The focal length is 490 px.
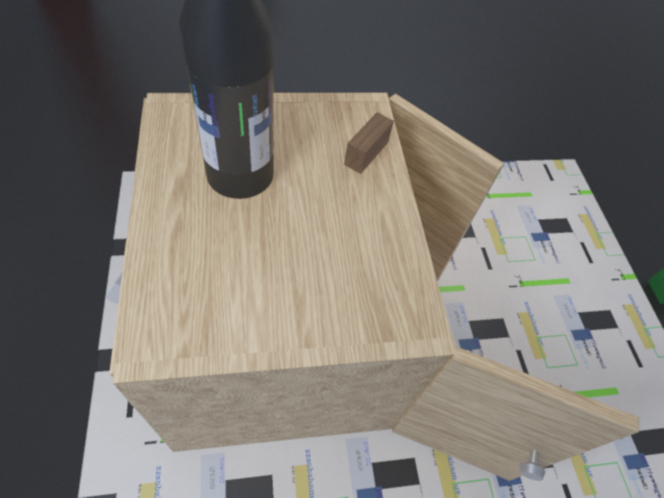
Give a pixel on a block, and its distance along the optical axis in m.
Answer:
(368,143), 0.554 m

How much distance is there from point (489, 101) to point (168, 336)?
2079mm

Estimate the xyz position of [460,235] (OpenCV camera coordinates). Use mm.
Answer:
(190, -20, 725)

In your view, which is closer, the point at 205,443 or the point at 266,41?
the point at 266,41

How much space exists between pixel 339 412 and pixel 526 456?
23.1 centimetres

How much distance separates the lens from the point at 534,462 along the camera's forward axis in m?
0.555

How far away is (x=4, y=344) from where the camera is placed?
139.7cm

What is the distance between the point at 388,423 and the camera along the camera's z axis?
0.677 meters

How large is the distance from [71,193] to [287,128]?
1387mm

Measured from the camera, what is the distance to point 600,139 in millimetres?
2124

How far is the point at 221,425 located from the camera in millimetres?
577

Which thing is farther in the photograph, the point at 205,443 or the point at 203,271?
the point at 205,443

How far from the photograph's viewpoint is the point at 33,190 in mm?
1694

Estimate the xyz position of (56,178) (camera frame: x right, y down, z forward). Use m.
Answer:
(-0.971, -0.248, 1.730)

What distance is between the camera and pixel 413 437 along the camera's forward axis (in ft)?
2.260

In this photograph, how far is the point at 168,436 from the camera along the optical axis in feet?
1.946

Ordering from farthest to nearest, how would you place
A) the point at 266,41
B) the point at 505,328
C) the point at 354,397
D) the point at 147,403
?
1. the point at 505,328
2. the point at 354,397
3. the point at 147,403
4. the point at 266,41

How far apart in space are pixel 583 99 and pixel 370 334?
226.3cm
